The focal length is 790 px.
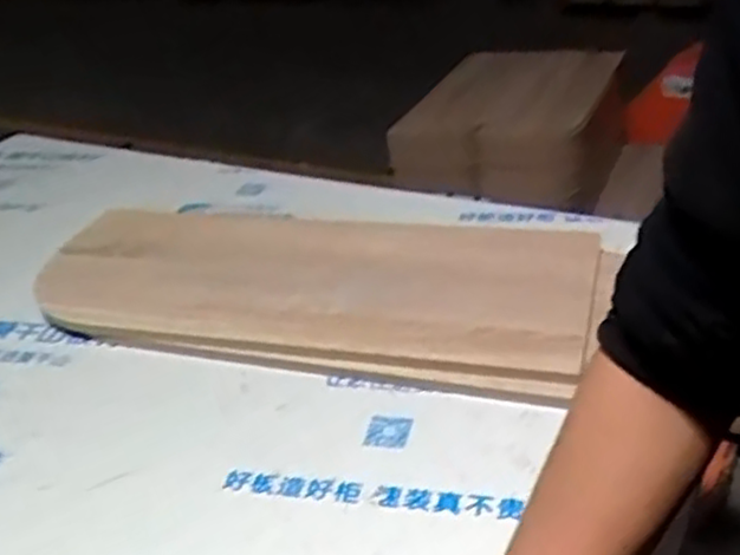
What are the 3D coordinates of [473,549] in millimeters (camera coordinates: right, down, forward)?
(70, 183, 533)

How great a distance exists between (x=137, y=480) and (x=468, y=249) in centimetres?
40.5

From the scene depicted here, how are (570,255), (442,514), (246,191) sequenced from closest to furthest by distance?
(442,514), (570,255), (246,191)

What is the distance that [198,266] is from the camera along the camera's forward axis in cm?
84.5

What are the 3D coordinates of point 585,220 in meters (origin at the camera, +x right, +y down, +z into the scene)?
(0.244, -0.065, 0.896)

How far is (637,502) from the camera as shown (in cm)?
38.8

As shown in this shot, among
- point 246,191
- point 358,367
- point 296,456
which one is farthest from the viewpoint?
point 246,191

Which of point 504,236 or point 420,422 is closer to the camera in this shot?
point 420,422

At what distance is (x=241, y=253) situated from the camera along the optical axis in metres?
0.866

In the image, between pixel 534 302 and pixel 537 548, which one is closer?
pixel 537 548

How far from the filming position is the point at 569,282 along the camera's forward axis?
75.6 cm

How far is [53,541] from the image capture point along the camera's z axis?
597mm

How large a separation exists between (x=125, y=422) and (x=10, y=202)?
23.00 inches

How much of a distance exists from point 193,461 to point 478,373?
24.6 cm

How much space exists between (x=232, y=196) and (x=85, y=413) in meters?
0.444

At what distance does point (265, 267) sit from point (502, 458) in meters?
0.341

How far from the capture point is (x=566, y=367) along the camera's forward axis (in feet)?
2.146

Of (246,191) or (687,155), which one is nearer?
(687,155)

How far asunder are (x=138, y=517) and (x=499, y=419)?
290mm

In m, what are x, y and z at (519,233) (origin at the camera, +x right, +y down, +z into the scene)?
(0.163, -0.048, 0.866)

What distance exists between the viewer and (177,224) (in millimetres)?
971

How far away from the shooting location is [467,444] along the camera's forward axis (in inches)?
24.49

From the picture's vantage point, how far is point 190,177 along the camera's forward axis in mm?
1115
